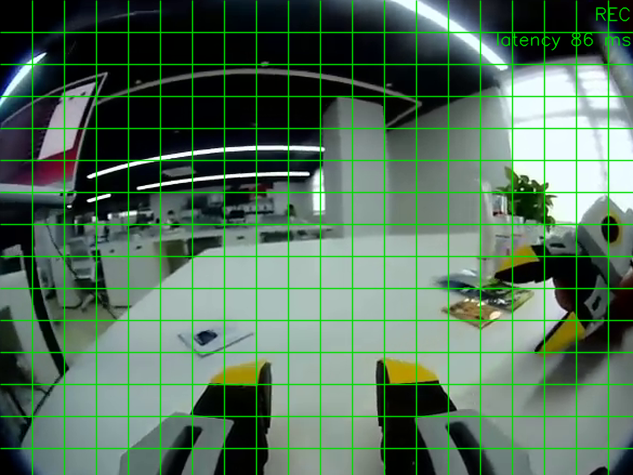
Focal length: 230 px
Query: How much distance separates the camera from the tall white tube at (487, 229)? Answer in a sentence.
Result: Looking through the camera, the tall white tube at (487, 229) is about 0.352 m away.
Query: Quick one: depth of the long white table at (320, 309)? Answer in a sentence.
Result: The camera is separated from the long white table at (320, 309) by 0.275 m.
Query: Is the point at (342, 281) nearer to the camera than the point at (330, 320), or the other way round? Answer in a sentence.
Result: Comparing the point at (330, 320) with the point at (342, 281), the nearer to the camera is the point at (330, 320).
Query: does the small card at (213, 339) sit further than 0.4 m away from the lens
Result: nope
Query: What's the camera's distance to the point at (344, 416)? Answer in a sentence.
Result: The distance from the camera to the point at (344, 416) is 0.105 m.
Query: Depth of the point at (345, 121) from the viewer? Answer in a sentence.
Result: From the viewpoint of this photo, the point at (345, 121) is 2.791 m away.
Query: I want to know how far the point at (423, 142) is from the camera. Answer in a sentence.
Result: From where the picture was taken, the point at (423, 142) is about 3.111 m away.
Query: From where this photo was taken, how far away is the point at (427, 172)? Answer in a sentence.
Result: The estimated depth of the point at (427, 172) from the camera is 3.117 m.
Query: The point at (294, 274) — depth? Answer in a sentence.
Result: The image puts the point at (294, 274) at a depth of 0.460 m.
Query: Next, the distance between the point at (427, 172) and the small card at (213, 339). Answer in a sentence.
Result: In the real scene, the point at (427, 172) and the small card at (213, 339) are separated by 3.602 m, point to point.
